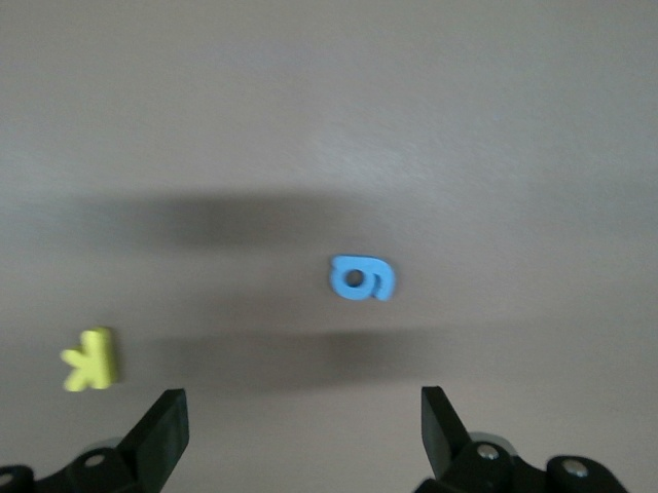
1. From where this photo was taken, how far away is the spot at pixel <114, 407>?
Approx. 23.2 centimeters
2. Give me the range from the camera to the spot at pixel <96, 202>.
Approx. 21.6 centimeters
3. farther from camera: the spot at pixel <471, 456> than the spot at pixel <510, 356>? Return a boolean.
False
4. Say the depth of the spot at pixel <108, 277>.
Approx. 22.2 centimeters
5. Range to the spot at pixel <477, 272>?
Approx. 22.7 centimeters
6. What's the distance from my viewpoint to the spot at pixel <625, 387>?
Approx. 23.9 centimeters
